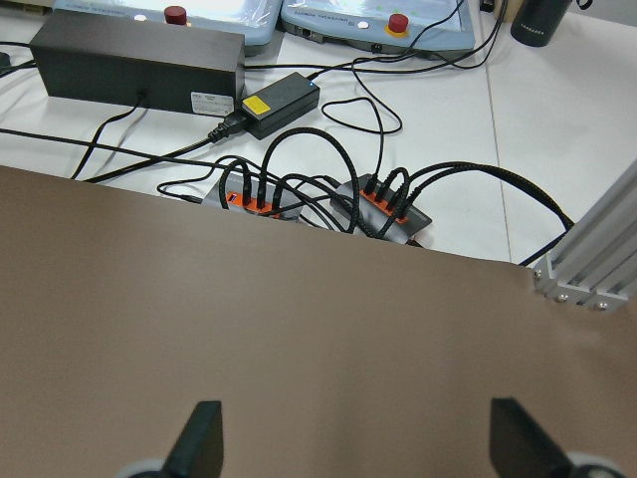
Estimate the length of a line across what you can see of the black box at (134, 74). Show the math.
Physical span: about 9.4 cm
Endpoints: (131, 104), (142, 21)
Span in pixels = sqrt((142 - 131)^2 + (104 - 21)^2) = 84 px
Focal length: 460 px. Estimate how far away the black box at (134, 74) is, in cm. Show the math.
Depth = focal length * physical span / span in pixels = 460 * 9.4 / 84 = 51.5 cm
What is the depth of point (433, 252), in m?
0.40
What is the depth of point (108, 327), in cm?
31.8
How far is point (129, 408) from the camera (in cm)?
28.7
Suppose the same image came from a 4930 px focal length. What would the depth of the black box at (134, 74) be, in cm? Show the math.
Depth = focal length * physical span / span in pixels = 4930 * 9.4 / 84 = 551.7 cm
